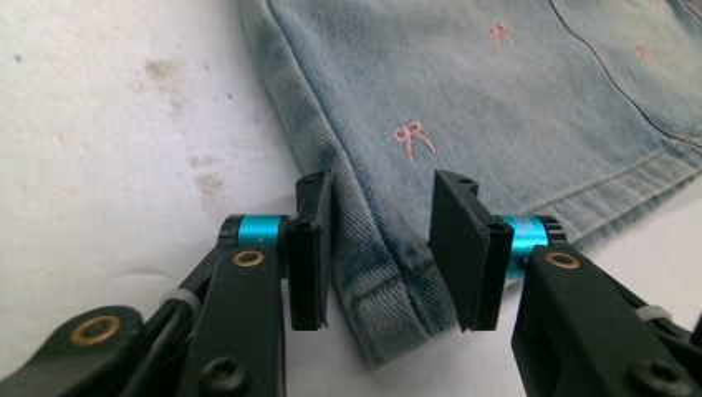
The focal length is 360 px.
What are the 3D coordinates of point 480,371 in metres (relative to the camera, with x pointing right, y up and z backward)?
(0.038, -0.051, -0.106)

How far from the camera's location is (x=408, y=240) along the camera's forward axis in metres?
0.099

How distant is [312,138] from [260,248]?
0.141 ft

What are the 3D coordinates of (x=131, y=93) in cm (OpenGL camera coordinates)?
(-7.3, 3.5, -11.9)

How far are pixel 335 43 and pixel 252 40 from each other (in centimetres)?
3.1

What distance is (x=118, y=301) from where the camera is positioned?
0.290ft

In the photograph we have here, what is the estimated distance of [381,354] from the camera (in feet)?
0.324

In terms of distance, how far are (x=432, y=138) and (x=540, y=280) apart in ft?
0.270

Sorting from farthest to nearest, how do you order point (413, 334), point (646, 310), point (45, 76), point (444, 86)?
point (444, 86) → point (45, 76) → point (413, 334) → point (646, 310)

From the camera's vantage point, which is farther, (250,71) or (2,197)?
(250,71)

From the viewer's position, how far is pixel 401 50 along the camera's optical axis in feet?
0.526

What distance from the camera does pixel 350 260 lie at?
0.094 metres

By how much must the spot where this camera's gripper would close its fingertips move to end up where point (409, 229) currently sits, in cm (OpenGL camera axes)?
(0.7, -0.1, 1.1)

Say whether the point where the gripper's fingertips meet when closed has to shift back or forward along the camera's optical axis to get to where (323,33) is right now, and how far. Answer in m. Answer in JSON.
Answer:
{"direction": "forward", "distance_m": 0.025}

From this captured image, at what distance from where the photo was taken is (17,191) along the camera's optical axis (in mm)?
94

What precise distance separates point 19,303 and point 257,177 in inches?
2.57

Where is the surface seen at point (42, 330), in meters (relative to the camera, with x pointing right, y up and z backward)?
(-0.070, -0.030, -0.081)

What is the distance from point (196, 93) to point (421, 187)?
85 millimetres

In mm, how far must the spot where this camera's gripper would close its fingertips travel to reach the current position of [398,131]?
38

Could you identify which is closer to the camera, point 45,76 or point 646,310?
point 646,310

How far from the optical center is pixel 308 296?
76mm

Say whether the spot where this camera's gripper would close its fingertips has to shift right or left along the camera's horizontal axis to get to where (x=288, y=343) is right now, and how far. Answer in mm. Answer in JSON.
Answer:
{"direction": "left", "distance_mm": 26}

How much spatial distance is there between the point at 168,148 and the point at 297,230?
0.216ft

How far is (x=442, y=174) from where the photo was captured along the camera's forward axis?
0.323 ft

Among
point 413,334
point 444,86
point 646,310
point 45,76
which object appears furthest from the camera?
point 444,86

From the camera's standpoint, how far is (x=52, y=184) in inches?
3.84

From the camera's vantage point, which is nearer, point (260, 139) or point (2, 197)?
point (2, 197)
